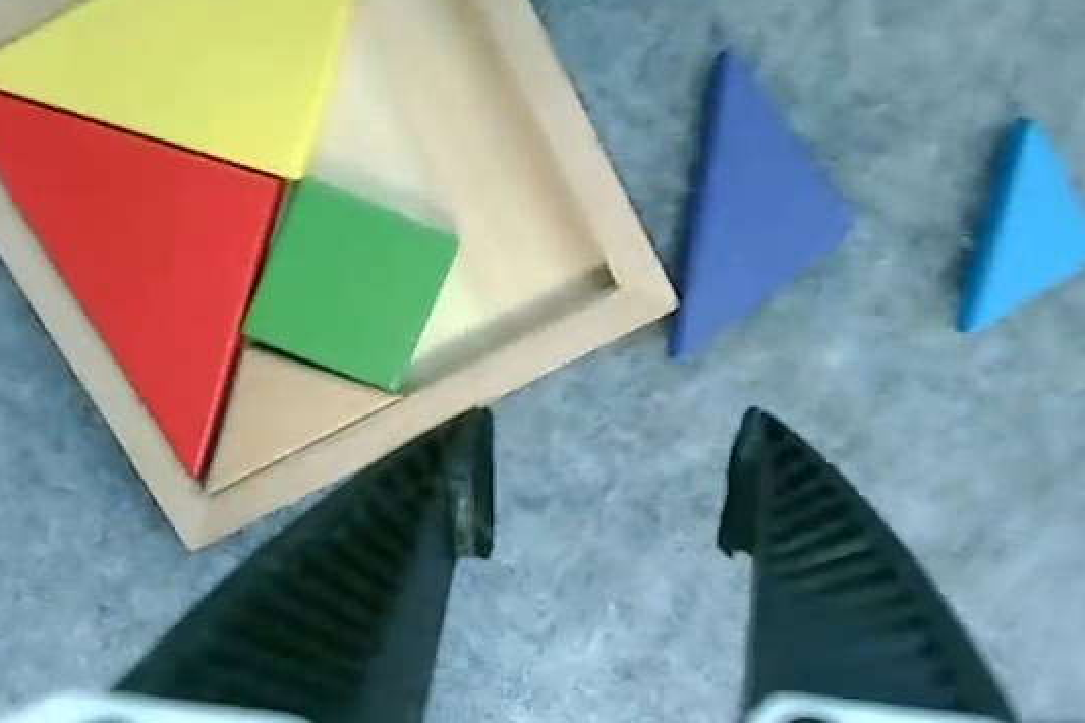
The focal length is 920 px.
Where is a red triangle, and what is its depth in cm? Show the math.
Pixel: (155, 231)
Opposite edges: (66, 280), (238, 168)
Size in pixels = sqrt((238 - 66)**2 + (280 - 168)**2) = 205 px
Physical size ~ 4.3 cm
Depth = focal length * physical size / size in pixels = 920 * 4.3 / 205 = 19.3 cm
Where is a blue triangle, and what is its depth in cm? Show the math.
Pixel: (766, 214)
Opposite edges: (691, 202), (848, 227)
Size in pixels = sqrt((848 - 691)**2 + (227 - 202)**2) = 159 px
Physical size ~ 3.4 cm
Depth = focal length * physical size / size in pixels = 920 * 3.4 / 159 = 19.7 cm
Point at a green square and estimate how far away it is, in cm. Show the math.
Pixel: (355, 271)
Opposite edges: (269, 254), (426, 317)
Size in pixels = sqrt((426 - 269)**2 + (317 - 254)**2) = 169 px
Physical size ~ 3.5 cm
Depth = focal length * physical size / size in pixels = 920 * 3.5 / 169 = 19.1 cm
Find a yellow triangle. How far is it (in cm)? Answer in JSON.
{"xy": [204, 53], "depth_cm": 18.2}
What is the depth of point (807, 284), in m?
0.21
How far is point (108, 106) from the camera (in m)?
0.18
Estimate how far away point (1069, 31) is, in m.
0.20
